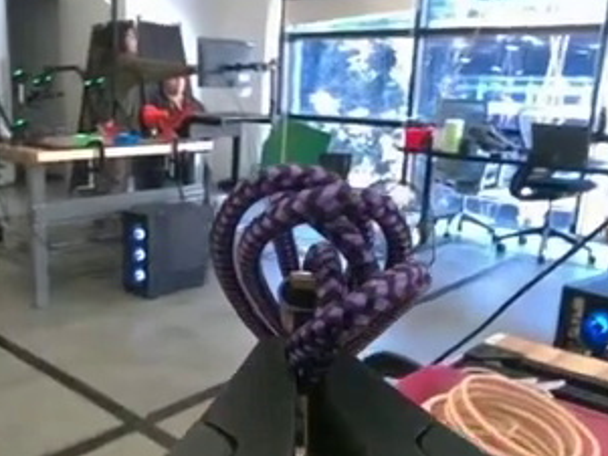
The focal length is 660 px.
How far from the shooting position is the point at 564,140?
12.896 ft

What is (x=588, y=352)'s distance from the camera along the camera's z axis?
2.553 m

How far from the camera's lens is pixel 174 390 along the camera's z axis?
2.622m

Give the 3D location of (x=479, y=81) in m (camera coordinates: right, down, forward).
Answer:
(1.296, -1.087, 5.081)

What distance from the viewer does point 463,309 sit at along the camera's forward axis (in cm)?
373.9

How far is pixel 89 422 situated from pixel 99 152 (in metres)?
1.625

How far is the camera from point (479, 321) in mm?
3566

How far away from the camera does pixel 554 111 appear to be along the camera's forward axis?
15.737ft

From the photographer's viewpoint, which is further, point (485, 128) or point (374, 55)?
point (374, 55)

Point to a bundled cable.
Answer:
(312, 263)

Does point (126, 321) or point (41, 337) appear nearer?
point (41, 337)

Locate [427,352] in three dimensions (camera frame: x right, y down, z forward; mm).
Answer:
(577, 592, 3148)

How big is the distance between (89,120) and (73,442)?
6.970 feet

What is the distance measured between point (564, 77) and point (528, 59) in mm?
287

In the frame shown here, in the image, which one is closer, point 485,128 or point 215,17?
point 485,128

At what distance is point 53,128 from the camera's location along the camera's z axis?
373.0cm

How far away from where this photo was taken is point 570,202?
15.170 feet

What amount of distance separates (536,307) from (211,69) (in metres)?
2.662
